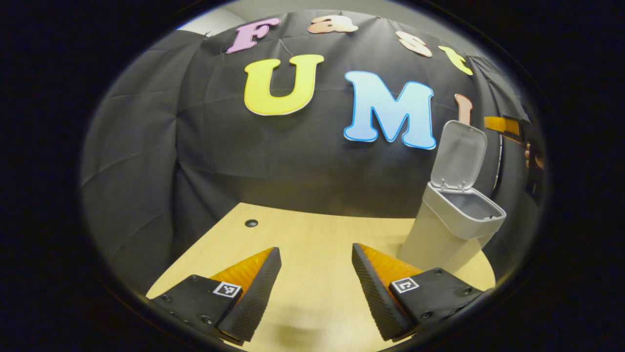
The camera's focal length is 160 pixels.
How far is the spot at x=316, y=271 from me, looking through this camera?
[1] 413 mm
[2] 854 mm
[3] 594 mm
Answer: 1
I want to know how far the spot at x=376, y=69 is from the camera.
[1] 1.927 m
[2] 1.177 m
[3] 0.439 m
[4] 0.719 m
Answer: 3
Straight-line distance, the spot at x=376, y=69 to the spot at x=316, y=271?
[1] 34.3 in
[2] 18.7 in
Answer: 1
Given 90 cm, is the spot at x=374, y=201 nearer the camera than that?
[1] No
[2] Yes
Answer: 2
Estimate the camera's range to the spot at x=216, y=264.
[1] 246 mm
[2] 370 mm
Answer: 2
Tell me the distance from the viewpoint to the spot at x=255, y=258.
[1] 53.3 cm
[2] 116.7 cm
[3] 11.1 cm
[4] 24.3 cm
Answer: 3
